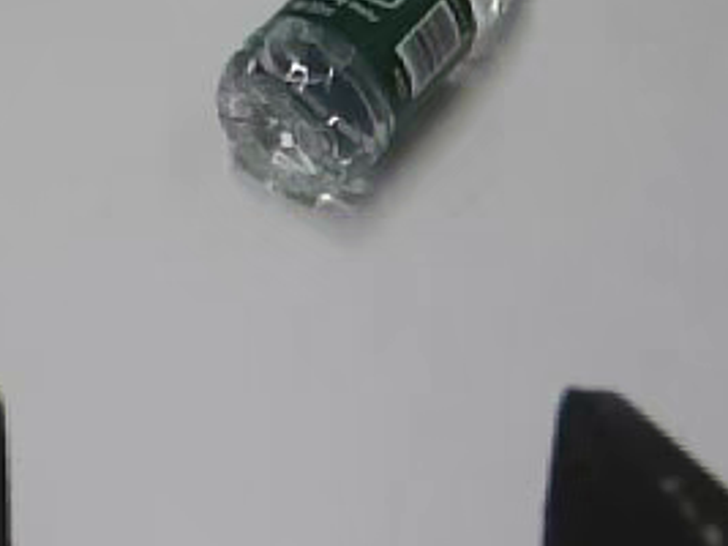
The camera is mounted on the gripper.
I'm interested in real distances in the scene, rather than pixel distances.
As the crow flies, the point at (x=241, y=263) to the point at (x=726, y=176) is 171 mm.
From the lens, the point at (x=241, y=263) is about 448 mm away.
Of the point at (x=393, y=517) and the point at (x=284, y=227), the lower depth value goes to the point at (x=393, y=517).
